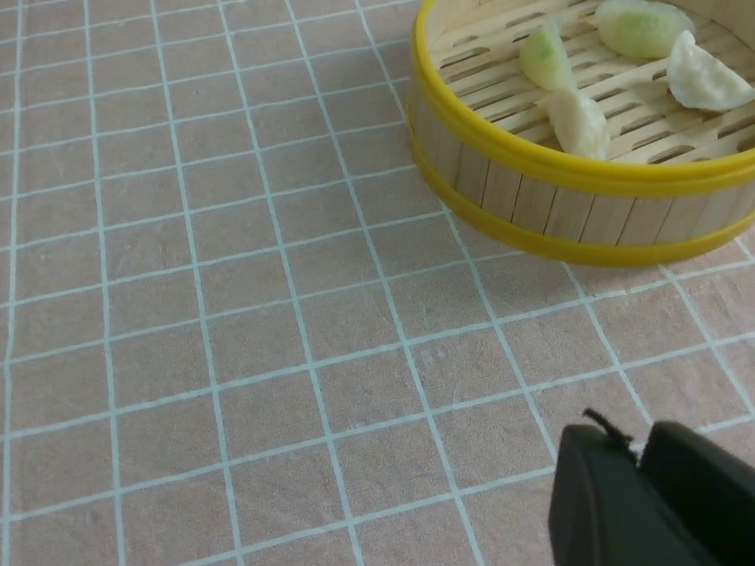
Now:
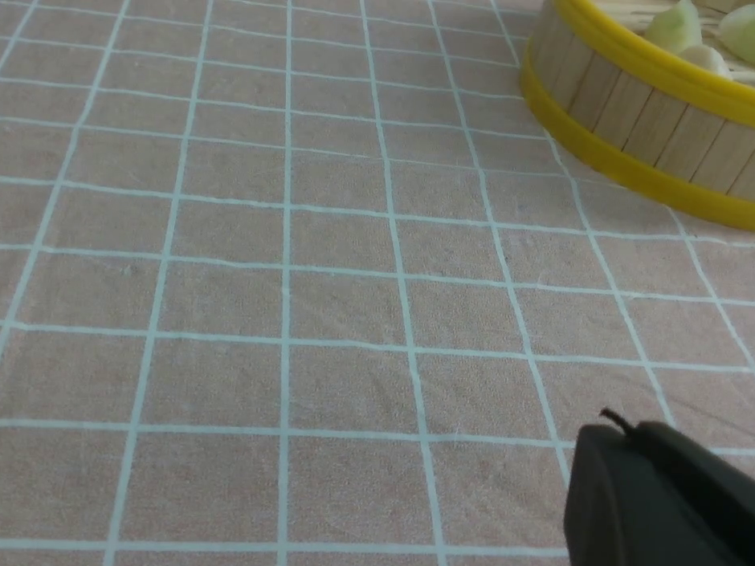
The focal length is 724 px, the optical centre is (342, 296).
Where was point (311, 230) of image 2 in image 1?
[240, 409]
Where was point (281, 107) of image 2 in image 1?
[188, 263]
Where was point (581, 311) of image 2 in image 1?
[495, 424]
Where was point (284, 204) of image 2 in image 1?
[211, 386]
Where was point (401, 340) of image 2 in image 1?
[340, 514]
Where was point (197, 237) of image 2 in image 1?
[141, 455]
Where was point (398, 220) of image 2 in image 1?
[318, 369]
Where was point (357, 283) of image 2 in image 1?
[291, 460]
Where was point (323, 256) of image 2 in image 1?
[256, 439]
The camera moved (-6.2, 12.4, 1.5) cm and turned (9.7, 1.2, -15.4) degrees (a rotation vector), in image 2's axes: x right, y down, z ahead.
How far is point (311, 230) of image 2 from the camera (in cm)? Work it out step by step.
Match in image 1: (240, 409)
Lens distortion: small
Without the rotation = (240, 409) rotated by (-9.7, -1.2, 15.4) degrees = (176, 503)
Parallax in y = 503 - 230 = 273 px
Pixels from centre = 503 - 296 = 207 px
Depth = (focal length * move down - pixels from centre * move ahead) / parallax = (724 * 12.4 - 207 * 1.5) / 273 = (8977.6 - 310.5) / 273 = 8667.1 / 273 = 31.7 cm
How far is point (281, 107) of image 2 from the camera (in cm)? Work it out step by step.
Match in image 1: (188, 263)
Lens distortion: small
Without the rotation = (188, 263) rotated by (-9.7, -1.2, 15.4) degrees = (170, 342)
Parallax in y = 342 - 107 = 235 px
Pixels from centre = 342 - 296 = 46 px
Depth = (focal length * move down - pixels from centre * move ahead) / parallax = (724 * 12.4 - 46 * 1.5) / 235 = (8977.6 - 69) / 235 = 8908.6 / 235 = 37.9 cm
